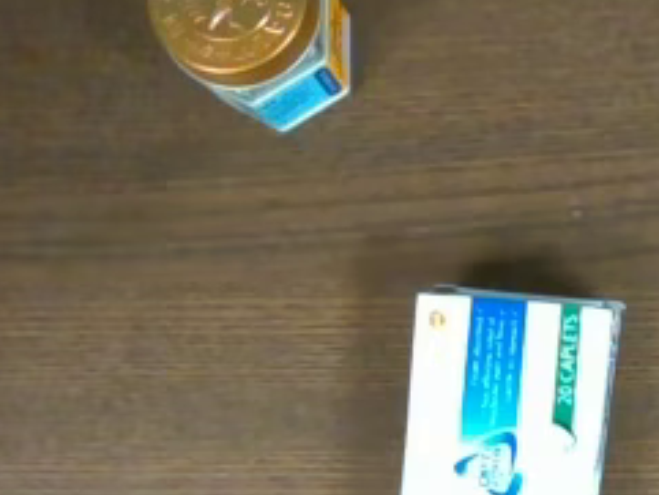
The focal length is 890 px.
Question: How far back from the lens is the point at column 545, row 455 in cm?
Answer: 21.1 centimeters.

Question: i need the depth for the point at column 455, row 184
(in cm)
Answer: 25.7 centimeters.

Question: Estimate the distance between the camera and the point at column 108, row 225. (in cm)
Answer: 28.2 centimeters.

